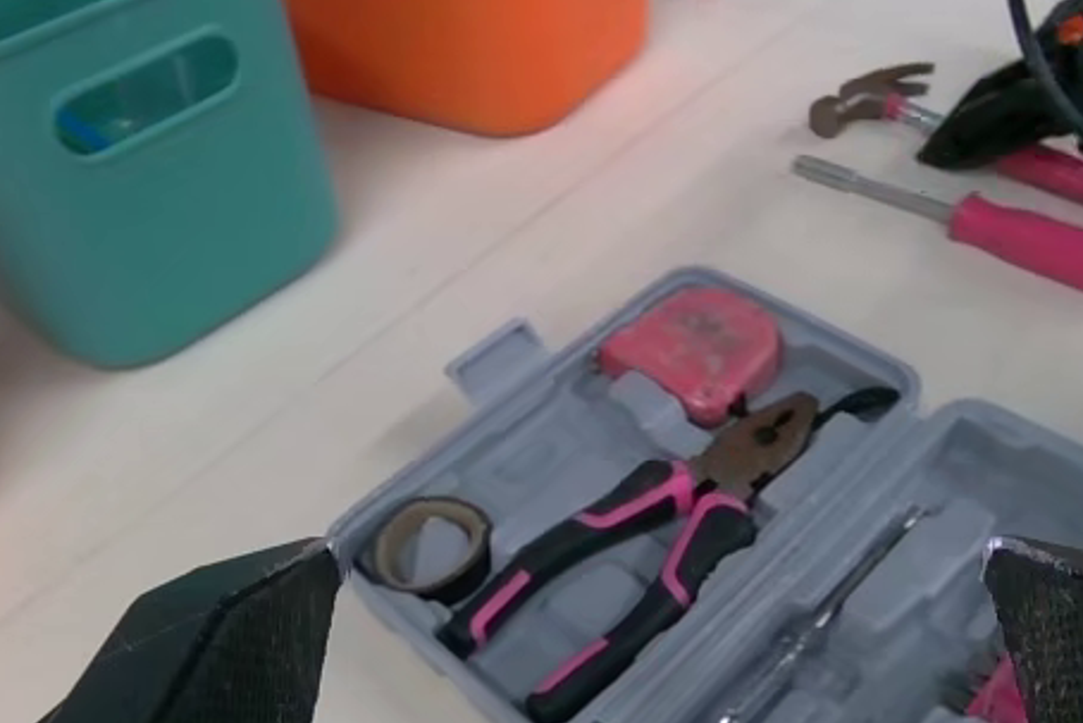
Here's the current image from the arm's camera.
### Which side of the pink tape measure, right or left in the camera view, faces away from the tape roll?
right

### If the tape roll slid into the pink tape measure, which way would the pink tape measure get knocked from the camera's view, left or right?
right

### If the photo were rotated 360 degrees, which side would the slim metal shaft end up on, right or left?
right

